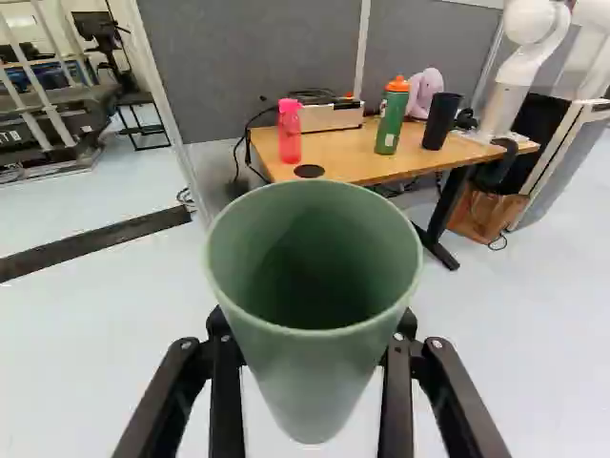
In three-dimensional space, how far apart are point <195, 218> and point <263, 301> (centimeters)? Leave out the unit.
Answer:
178.0
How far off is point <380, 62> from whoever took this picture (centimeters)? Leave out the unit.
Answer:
109.5
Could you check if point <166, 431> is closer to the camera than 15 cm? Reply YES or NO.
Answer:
YES
